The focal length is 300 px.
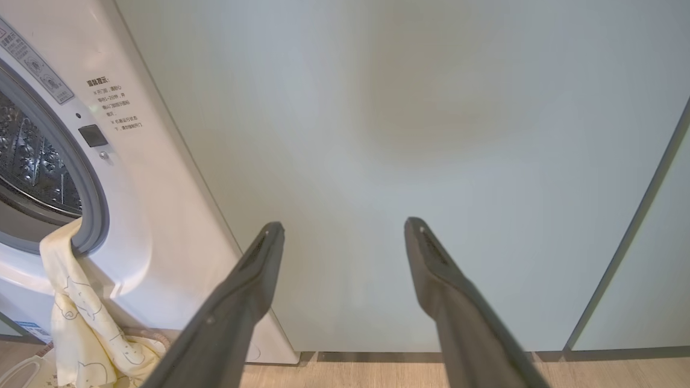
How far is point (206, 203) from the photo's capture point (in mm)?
310

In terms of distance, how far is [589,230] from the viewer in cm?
28.7

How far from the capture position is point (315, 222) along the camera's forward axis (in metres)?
0.31

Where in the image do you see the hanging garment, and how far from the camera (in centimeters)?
[75, 312], 43.4 centimeters

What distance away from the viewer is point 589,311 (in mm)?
363

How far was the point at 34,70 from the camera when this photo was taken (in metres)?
0.25

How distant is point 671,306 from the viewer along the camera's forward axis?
34.8 cm

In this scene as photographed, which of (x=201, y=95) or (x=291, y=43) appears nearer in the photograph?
(x=291, y=43)

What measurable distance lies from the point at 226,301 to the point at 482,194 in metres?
0.25

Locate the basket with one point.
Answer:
[11,378]

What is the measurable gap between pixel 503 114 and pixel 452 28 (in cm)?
7.8

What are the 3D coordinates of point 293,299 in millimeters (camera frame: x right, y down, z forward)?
(-69, 144, 399)

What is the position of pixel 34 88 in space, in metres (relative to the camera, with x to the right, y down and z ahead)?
(-0.297, -0.101, 0.267)

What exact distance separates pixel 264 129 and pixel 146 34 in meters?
0.11

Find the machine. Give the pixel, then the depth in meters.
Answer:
(160,216), 0.327 meters

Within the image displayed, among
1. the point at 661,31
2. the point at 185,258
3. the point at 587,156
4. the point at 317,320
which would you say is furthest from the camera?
the point at 317,320

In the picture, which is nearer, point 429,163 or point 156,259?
point 429,163

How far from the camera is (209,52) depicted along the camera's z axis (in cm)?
21.6

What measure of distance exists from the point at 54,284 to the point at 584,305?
73.8cm

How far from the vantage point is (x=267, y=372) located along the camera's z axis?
55.1 centimetres
